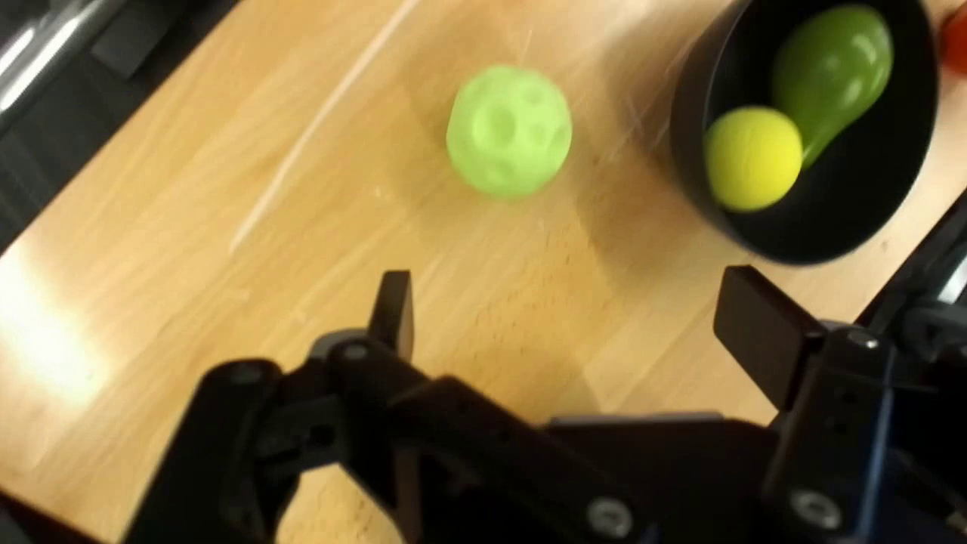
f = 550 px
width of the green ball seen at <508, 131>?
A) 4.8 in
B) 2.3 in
B
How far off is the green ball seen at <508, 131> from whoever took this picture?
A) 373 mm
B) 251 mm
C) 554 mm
B
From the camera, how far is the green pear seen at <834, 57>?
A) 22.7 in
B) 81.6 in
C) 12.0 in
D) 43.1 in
C
